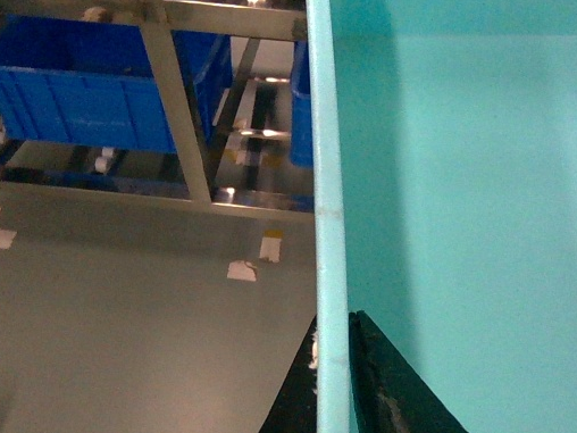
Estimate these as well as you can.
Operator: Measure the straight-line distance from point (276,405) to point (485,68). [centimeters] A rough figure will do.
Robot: roughly 17 cm
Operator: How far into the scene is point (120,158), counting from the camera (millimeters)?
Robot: roughly 967 mm
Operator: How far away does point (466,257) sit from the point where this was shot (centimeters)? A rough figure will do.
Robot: roughly 16 cm
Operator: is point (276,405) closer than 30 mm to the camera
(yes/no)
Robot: no
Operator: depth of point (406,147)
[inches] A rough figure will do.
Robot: roughly 7 in
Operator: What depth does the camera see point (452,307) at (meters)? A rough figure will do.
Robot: roughly 0.16 m
